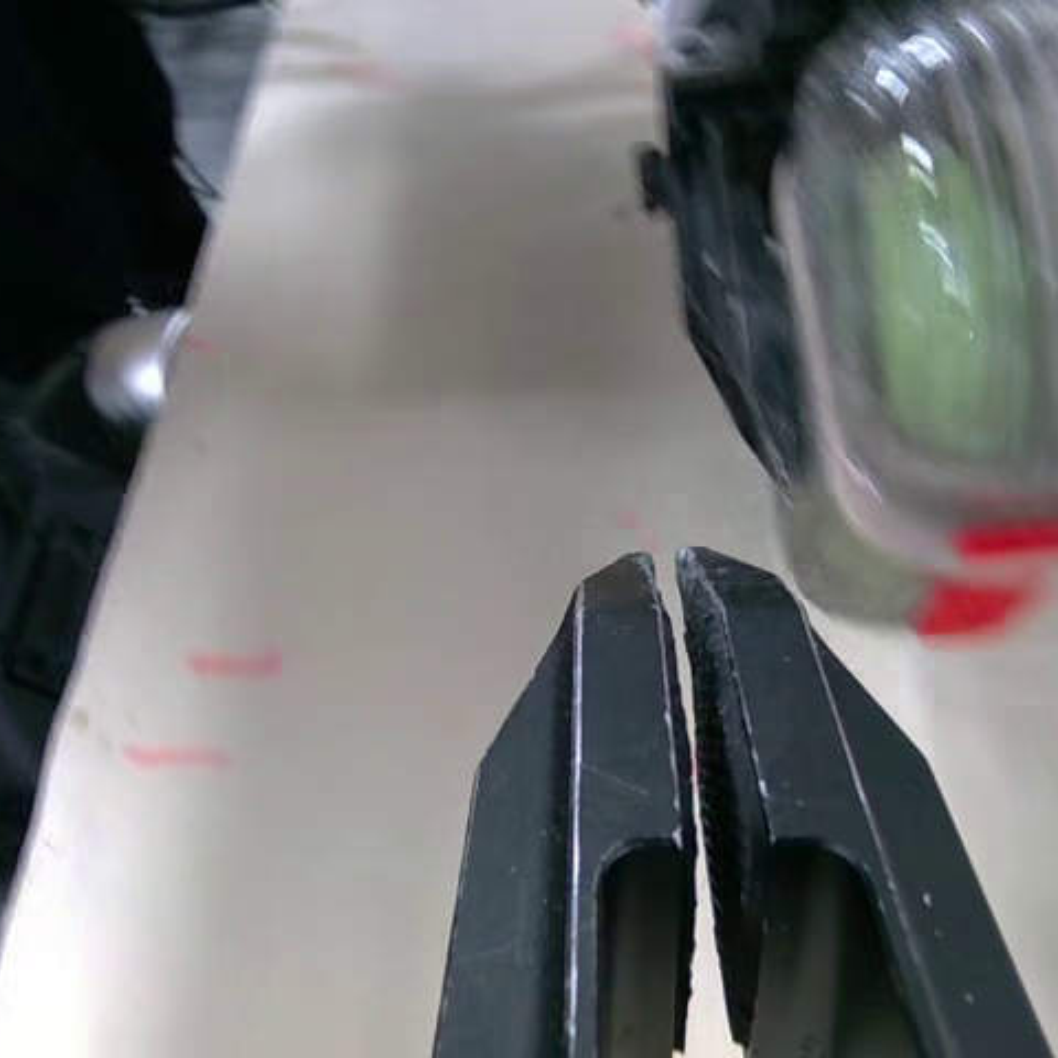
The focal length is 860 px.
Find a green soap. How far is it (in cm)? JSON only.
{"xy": [951, 318], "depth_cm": 9.2}
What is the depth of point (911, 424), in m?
0.095
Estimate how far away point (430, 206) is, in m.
0.244
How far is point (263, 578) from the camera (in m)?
0.194
